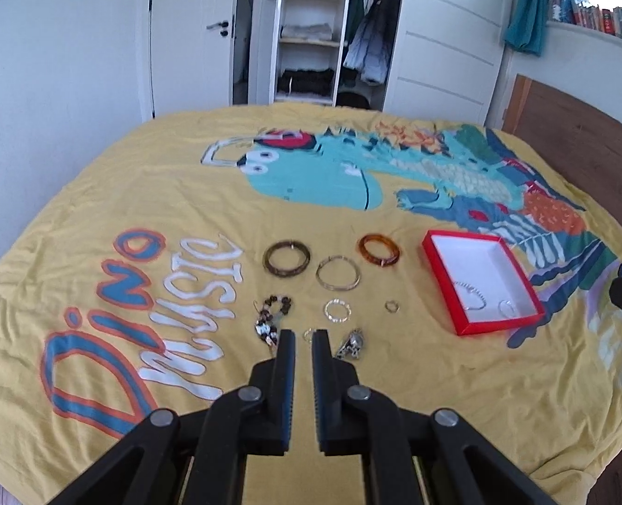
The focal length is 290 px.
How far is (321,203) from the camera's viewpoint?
58.9 centimetres

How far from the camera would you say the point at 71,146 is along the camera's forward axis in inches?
45.64

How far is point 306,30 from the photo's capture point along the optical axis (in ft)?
4.359

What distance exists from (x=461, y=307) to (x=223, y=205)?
46.5 centimetres

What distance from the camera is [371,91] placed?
6.011ft

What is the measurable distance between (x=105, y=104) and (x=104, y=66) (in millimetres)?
291

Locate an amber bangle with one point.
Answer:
[378, 251]

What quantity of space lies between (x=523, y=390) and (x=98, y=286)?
26.53 inches

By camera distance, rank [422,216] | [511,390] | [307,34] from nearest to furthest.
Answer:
1. [511,390]
2. [422,216]
3. [307,34]

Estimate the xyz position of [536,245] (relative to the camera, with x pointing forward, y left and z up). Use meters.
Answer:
(0.580, -0.596, 0.024)

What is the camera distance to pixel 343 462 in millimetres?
237

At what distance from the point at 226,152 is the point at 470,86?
1573 mm

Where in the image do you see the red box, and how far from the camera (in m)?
(439, 275), 0.446 m

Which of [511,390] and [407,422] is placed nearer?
[407,422]

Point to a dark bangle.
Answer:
(286, 258)

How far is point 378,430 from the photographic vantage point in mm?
60

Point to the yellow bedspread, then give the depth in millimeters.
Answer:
[417, 379], 321 millimeters

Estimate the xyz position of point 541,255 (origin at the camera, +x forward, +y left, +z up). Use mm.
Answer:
(552, -587, -1)

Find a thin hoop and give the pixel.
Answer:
(338, 274)

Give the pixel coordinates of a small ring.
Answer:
(309,334)

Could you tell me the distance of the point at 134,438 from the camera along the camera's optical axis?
0.164ft

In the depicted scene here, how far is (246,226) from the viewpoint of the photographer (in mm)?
510

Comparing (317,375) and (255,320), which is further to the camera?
(255,320)
